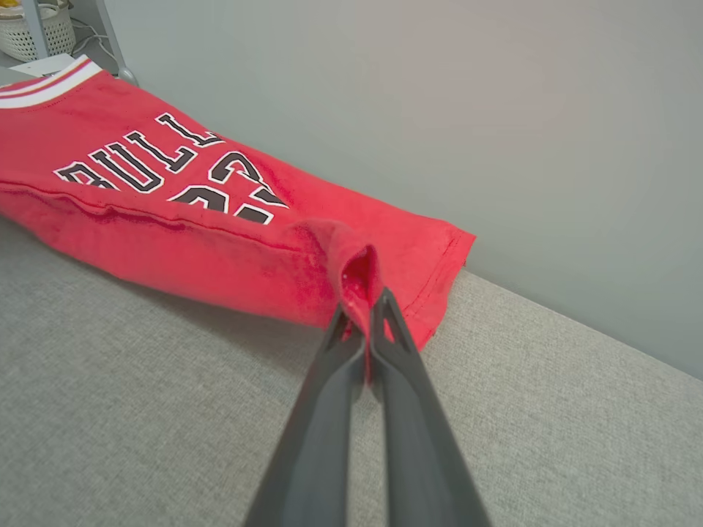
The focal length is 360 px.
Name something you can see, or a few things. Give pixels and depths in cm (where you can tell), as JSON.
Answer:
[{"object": "basket", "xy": [22, 28], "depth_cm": 108.7}, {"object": "garment", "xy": [179, 198]}]

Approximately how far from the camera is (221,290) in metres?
0.177

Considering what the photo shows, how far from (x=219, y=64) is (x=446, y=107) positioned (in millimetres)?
352

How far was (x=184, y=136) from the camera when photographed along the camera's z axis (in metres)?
0.304

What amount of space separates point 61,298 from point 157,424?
105 mm

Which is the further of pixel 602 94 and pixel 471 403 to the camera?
pixel 602 94

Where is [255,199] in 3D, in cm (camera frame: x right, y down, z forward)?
(-6.9, -4.6, 26.1)

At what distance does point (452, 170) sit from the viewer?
436 mm

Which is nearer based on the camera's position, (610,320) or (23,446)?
(23,446)

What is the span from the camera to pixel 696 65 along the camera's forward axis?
0.264 metres

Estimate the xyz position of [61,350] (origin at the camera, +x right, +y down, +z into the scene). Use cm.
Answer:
(-15.9, 4.8, 19.4)

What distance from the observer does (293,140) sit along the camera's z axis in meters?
0.543

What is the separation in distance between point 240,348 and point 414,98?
1.101 ft

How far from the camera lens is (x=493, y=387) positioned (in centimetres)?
21.8

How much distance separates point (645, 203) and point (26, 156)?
0.533 metres

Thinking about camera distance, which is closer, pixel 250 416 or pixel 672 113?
pixel 250 416

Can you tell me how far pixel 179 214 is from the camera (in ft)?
0.596

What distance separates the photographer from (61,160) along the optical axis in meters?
0.255
